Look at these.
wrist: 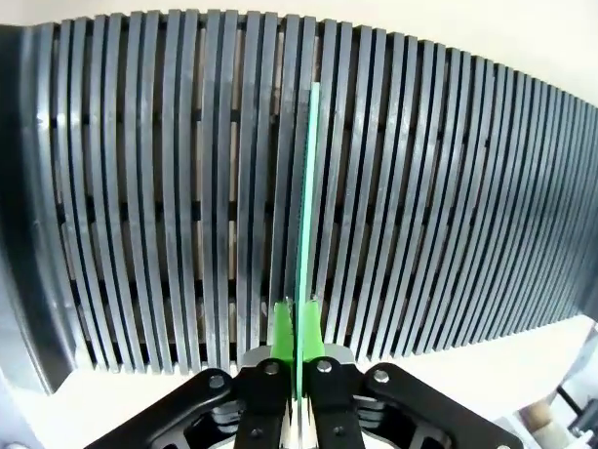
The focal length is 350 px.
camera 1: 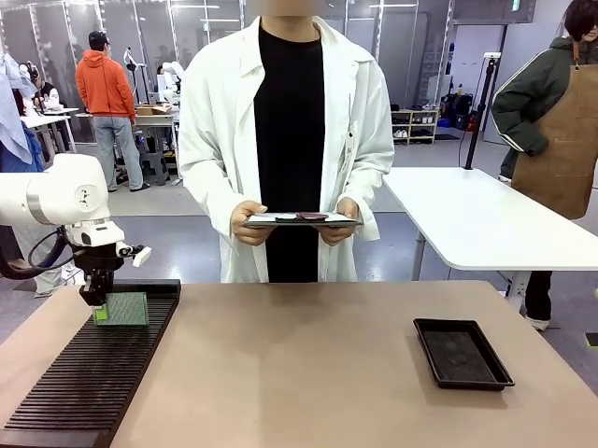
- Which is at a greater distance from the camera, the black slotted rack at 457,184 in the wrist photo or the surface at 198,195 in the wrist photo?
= black slotted rack at 457,184 in the wrist photo
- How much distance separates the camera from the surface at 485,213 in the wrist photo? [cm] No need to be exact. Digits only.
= 18
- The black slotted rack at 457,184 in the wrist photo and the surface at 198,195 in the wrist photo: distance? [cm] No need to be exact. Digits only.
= 12
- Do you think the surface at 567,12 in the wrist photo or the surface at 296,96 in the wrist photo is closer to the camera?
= surface at 296,96 in the wrist photo
